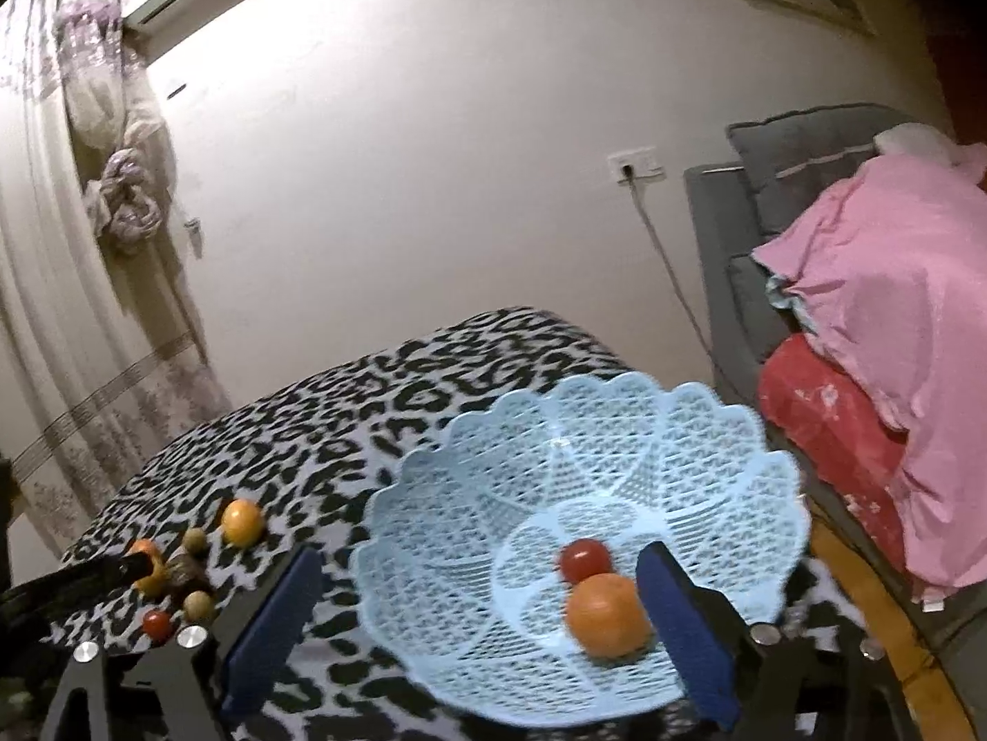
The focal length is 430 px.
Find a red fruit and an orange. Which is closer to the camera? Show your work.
Red fruit: pixel (584, 558), depth ≈ 19.1 cm
Orange: pixel (604, 614), depth ≈ 15.7 cm
Compare the depths: 15.7 < 19.1
Closer: orange
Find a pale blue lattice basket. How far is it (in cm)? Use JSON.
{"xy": [623, 461], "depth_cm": 26.1}
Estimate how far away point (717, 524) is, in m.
0.194
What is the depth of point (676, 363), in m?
1.357
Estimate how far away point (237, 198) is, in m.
1.042
